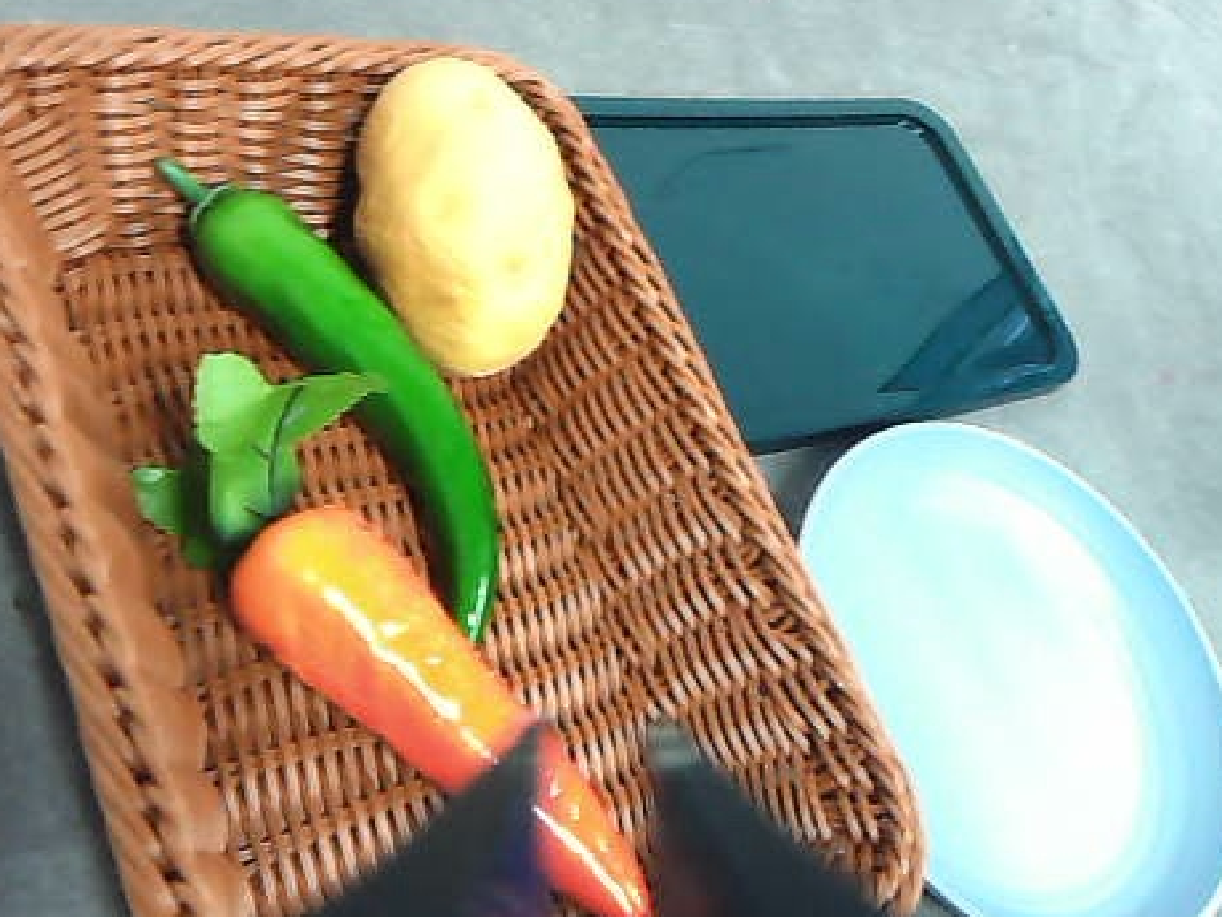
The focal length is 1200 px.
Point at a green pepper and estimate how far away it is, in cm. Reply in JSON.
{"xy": [426, 437], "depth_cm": 33.8}
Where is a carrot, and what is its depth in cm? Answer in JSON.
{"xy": [397, 647], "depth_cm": 29.5}
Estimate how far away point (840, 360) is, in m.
0.488
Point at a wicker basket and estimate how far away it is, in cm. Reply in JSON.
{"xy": [25, 354], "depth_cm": 26.9}
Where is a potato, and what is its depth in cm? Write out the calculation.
Location: (466, 205)
Endpoints: (394, 79), (539, 345)
Size in the image = √((539 - 394)² + (345 - 79)²) = 303 px
Physical size ≈ 8.6 cm
Distance from the camera = focal length × physical size / size in the image = 1200 × 8.6 / 303 = 34.1 cm
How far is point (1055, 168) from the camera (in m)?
0.636
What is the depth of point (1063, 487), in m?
0.492
